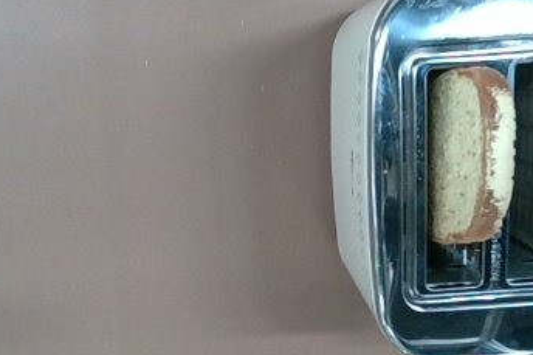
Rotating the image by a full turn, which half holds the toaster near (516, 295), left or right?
Right.
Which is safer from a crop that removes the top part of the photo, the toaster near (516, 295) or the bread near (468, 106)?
The toaster.
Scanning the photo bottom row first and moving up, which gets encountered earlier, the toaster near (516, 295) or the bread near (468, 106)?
The toaster.
